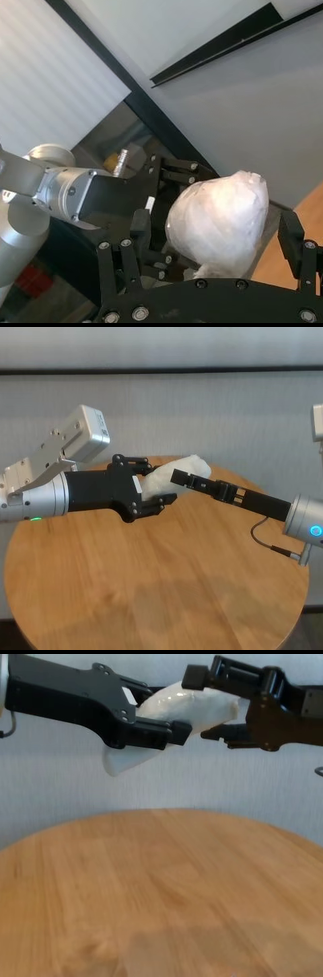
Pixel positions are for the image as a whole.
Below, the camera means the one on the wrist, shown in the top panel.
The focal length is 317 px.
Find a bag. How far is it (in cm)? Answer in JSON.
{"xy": [218, 222], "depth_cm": 14.2}
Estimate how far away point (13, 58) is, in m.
1.92
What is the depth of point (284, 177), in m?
1.44
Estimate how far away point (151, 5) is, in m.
1.14
